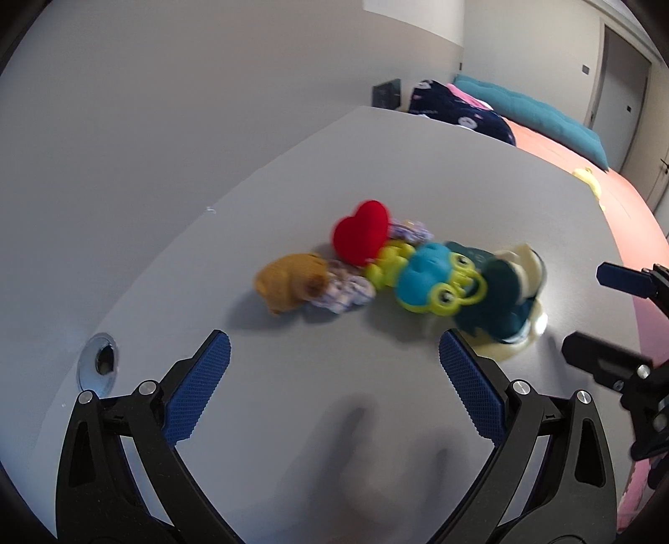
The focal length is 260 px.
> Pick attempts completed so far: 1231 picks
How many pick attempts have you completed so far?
I have completed 1231 picks so far.
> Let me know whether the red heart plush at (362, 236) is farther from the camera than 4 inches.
yes
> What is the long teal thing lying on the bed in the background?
A long pillow or bolster
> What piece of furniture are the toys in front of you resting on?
Table
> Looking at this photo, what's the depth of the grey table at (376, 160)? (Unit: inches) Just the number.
11.8
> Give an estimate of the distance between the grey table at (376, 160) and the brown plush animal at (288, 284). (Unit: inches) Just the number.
8.7
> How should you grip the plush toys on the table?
Gently, with a light squeeze
